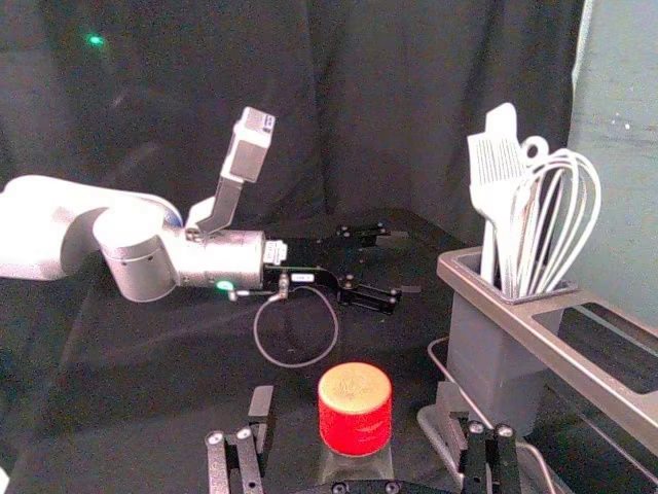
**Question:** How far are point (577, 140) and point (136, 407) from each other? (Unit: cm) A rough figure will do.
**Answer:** 86 cm.

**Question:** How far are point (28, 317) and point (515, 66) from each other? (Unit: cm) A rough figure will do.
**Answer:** 104 cm.

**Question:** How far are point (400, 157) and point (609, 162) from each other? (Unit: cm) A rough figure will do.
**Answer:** 38 cm.

